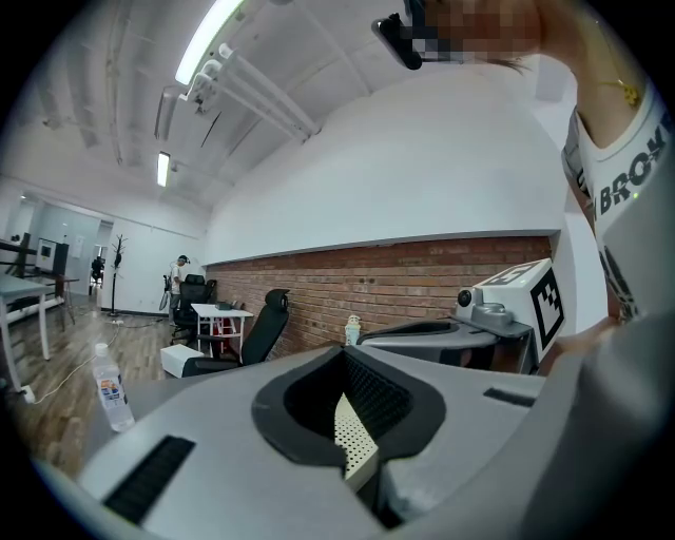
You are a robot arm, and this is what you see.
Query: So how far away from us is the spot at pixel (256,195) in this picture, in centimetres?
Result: 197.9 cm.
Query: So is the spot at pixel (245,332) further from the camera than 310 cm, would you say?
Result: No.
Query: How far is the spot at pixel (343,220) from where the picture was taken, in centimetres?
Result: 106.8 cm.
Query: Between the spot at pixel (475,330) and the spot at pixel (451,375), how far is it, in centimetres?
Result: 9.4 cm.
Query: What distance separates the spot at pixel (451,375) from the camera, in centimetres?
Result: 5.3 cm.
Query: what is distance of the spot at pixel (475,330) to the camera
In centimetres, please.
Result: 11.2 cm.
